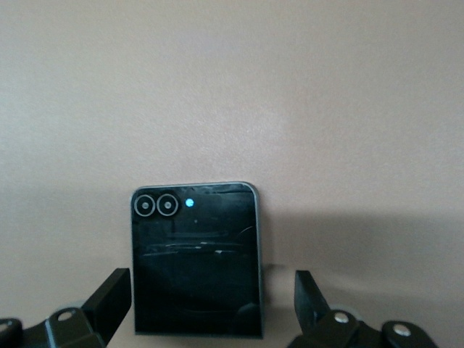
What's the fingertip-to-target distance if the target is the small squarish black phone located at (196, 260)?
2.1 cm
